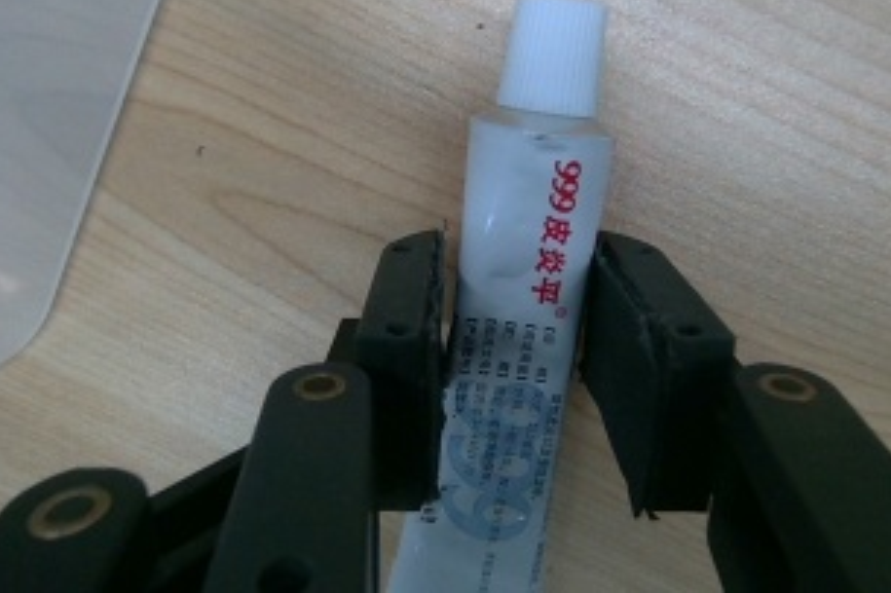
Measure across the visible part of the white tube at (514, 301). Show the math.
Actual size ≈ 1.6 cm
Edge pixels: (458, 292), (579, 312)
Apparent size = √((579 − 458)² + (312 − 292)²) = 123 px
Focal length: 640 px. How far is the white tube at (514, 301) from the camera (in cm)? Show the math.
Distance from the camera = focal length × actual size / apparent size = 640 × 1.6 / 123 = 8.3 cm
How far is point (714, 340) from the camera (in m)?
0.07
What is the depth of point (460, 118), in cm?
10.9
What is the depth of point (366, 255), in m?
0.12
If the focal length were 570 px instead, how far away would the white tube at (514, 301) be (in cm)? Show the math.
Distance from the camera = focal length × actual size / apparent size = 570 × 1.6 / 123 = 7.4 cm
